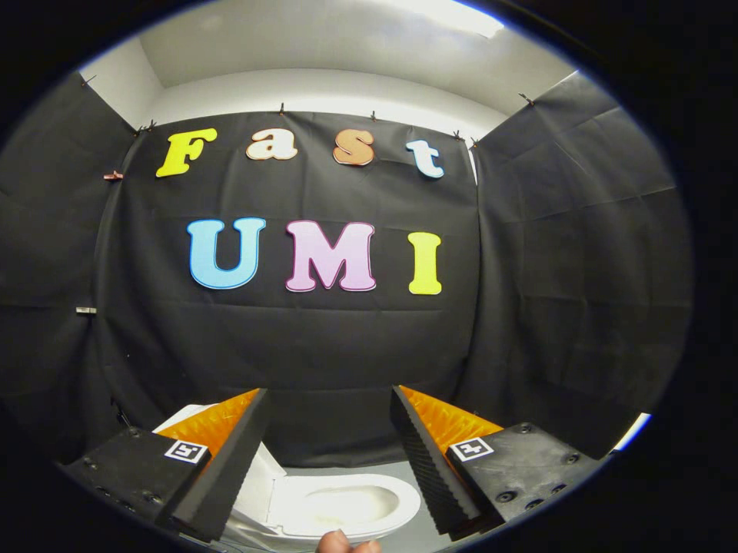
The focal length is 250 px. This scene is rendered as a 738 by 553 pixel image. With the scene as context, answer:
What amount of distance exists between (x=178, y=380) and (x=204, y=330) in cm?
31.7

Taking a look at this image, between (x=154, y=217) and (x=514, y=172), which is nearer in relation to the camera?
(x=154, y=217)

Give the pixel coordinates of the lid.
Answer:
[261, 480]

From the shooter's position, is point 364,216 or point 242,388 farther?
point 364,216

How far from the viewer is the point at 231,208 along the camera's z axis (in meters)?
0.89

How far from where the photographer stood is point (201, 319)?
0.78m

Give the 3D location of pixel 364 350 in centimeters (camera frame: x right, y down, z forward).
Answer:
(-1.4, 33.4, 95.4)

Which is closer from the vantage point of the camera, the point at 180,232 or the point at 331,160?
the point at 180,232

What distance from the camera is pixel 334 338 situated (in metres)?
0.93

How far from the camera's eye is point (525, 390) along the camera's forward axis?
0.79m

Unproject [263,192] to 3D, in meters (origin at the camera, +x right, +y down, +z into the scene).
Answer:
(-0.432, -0.415, 0.941)

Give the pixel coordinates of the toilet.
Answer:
(342,507)

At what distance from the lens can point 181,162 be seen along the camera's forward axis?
0.84 m

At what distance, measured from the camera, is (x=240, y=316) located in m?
0.83

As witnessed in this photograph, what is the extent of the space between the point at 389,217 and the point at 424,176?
36.4 cm

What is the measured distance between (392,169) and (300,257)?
0.67 m

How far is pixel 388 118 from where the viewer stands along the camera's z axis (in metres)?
1.23

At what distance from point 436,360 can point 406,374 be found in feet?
0.52

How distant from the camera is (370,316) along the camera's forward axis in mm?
977
